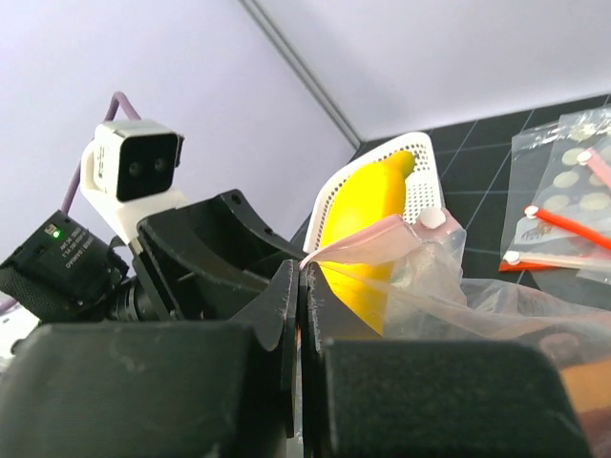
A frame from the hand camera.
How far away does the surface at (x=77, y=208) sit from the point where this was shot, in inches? 27.4 inches
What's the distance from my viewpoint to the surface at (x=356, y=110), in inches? 36.9 inches
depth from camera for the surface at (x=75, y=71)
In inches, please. 26.7 inches
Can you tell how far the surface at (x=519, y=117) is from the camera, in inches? 24.6 inches
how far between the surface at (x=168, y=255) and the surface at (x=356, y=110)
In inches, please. 32.6 inches
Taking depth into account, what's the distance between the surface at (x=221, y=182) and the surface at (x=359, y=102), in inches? 15.1 inches
